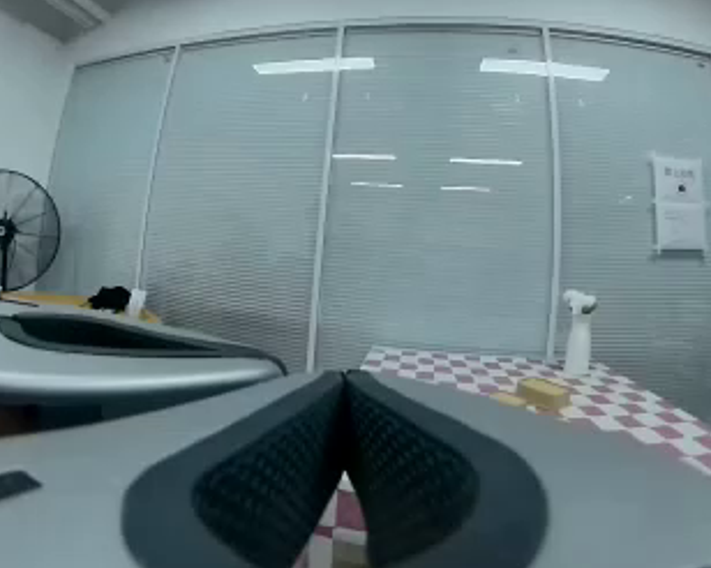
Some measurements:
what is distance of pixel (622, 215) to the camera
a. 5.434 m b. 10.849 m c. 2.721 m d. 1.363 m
d

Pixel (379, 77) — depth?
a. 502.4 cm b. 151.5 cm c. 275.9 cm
b

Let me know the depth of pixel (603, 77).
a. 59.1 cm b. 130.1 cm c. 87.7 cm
b

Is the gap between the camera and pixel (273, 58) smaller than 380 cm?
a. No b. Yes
b

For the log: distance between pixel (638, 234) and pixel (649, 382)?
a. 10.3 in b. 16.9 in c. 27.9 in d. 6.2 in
c

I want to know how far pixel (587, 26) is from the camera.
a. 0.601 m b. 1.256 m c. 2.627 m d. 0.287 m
b

